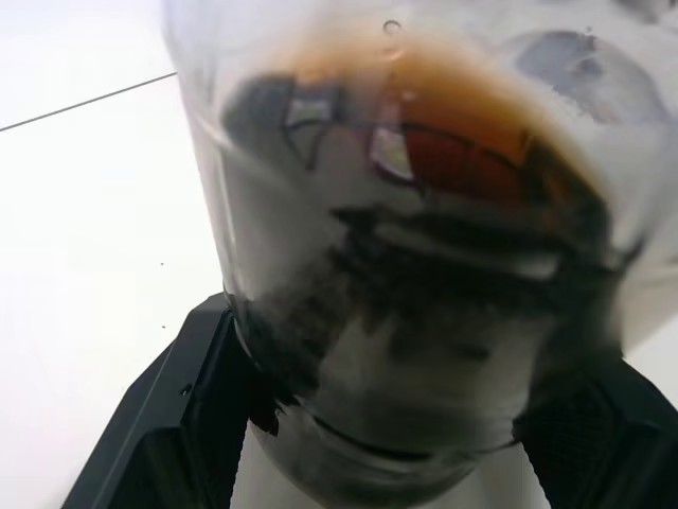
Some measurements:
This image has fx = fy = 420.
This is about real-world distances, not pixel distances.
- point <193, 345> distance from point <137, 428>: 1.5 cm.
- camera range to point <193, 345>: 7.1 cm.
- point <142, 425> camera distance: 6.0 cm.
